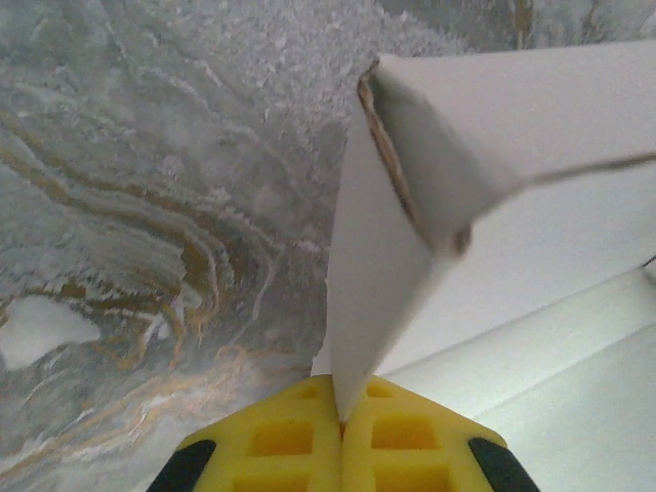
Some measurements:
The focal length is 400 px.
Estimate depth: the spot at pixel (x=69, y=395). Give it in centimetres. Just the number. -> 10.8
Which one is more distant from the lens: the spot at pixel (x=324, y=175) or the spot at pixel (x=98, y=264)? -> spot at pixel (x=324, y=175)
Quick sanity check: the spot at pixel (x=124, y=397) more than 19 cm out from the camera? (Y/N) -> N
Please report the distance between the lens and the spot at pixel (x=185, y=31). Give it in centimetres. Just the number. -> 10.6
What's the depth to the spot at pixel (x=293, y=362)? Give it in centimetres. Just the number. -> 14.0
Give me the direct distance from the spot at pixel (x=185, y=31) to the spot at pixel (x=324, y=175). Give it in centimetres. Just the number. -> 5.7
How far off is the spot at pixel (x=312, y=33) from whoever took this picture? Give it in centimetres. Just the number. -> 12.2
